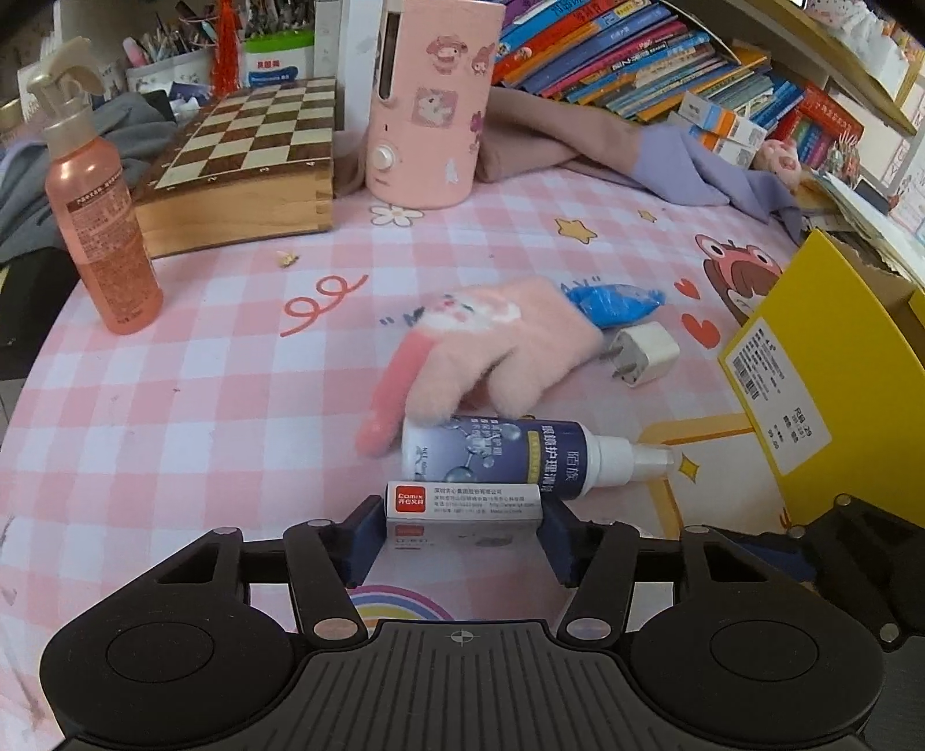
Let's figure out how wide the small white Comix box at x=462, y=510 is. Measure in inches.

0.5 in.

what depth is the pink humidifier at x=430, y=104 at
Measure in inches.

9.0 in.

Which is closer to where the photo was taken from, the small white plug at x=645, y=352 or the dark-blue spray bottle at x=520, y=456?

The dark-blue spray bottle.

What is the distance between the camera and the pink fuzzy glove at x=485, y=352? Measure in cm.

17.3 cm.

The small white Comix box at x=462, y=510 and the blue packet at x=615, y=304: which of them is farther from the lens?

The blue packet.

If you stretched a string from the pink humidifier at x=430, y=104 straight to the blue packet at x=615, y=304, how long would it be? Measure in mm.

171 mm.

